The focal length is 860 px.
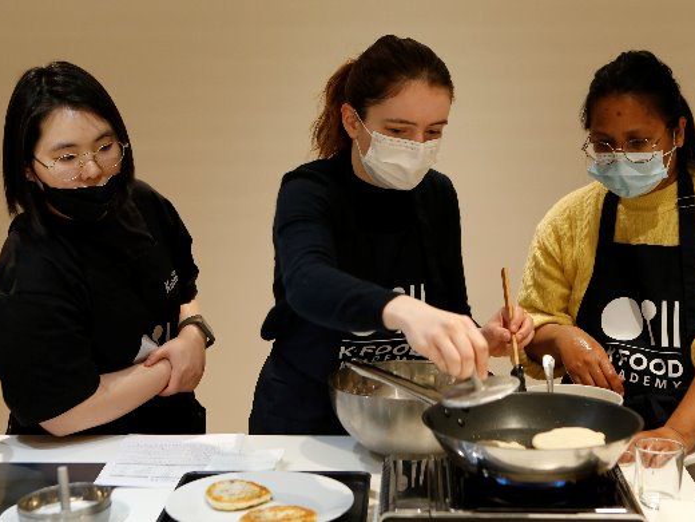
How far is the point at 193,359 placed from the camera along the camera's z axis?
1.95 meters

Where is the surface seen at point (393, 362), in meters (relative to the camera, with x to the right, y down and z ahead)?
(0.09, 0.21, 1.77)

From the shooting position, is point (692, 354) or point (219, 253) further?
point (219, 253)

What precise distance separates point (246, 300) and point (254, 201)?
42 centimetres

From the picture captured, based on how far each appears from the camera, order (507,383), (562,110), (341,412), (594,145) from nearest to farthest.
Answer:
(507,383) → (341,412) → (594,145) → (562,110)

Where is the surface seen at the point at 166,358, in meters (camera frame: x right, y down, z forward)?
(-0.40, 0.21, 1.91)

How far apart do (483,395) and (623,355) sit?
80cm

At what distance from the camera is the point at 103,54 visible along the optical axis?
137 inches

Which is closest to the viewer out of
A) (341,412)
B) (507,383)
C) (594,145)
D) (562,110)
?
(507,383)

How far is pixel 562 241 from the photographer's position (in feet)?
6.75

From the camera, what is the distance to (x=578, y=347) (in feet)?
6.14

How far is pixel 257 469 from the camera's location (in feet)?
5.30

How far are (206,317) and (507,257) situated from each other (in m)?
1.28

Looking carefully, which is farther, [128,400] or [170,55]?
[170,55]

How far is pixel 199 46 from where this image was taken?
11.3 ft

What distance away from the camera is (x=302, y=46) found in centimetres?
342

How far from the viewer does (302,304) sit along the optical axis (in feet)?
4.81

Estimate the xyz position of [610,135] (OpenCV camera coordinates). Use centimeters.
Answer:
(59, -28, 192)

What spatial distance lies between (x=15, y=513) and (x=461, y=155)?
7.87 ft

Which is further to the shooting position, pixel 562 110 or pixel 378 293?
pixel 562 110

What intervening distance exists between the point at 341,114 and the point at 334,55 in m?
1.57

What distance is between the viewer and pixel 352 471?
4.96 ft

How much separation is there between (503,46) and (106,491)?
246 cm
